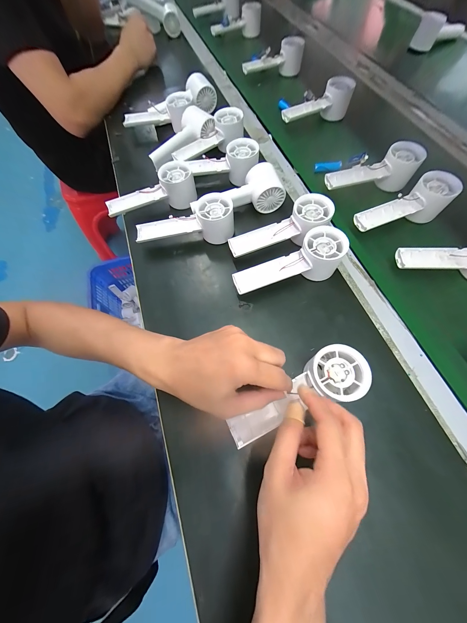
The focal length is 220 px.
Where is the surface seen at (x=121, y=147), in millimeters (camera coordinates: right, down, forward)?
(-271, -398, 542)

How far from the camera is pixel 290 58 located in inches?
22.39

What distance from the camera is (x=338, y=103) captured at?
47.8 centimetres

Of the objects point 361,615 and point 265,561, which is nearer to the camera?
point 265,561

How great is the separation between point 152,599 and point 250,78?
5.644 ft

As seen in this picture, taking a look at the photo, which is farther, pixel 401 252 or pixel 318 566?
pixel 401 252

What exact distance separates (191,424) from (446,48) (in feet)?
3.926

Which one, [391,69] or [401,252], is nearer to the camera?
[401,252]

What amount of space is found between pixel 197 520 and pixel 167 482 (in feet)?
0.513

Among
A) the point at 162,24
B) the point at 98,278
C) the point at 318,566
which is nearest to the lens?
the point at 318,566

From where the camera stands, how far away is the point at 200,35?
2.694ft

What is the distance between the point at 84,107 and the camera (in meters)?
0.522

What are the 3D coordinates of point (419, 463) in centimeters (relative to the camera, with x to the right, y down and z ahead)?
(20.4, 16.7, 24.5)

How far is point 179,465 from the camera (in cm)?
25.6

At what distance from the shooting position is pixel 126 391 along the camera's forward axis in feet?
1.468

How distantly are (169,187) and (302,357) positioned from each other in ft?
1.131

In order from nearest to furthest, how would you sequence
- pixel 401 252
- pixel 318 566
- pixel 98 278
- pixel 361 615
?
1. pixel 318 566
2. pixel 361 615
3. pixel 401 252
4. pixel 98 278

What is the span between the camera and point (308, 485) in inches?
6.14

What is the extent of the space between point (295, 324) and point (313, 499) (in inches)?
7.86

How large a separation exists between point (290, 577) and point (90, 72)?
0.887 meters

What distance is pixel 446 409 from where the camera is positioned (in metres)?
0.263

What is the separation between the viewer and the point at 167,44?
2.301 ft

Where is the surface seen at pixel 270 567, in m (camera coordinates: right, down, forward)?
(0.025, 0.174, 0.152)
